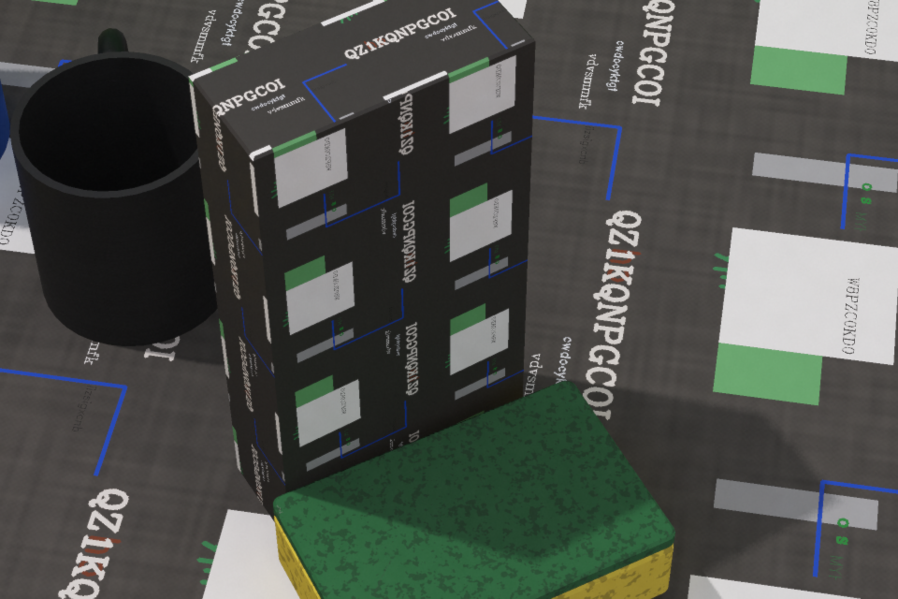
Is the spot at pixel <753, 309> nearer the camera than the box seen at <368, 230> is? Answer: No
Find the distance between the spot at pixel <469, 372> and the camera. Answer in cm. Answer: 73.0
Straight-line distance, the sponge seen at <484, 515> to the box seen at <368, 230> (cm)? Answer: 11.2
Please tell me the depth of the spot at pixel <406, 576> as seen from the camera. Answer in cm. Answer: 69.8
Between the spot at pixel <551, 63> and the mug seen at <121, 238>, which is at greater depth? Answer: spot at pixel <551, 63>
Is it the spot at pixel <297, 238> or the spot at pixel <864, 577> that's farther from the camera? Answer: spot at pixel <864, 577>
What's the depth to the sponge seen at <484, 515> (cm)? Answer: 71.2
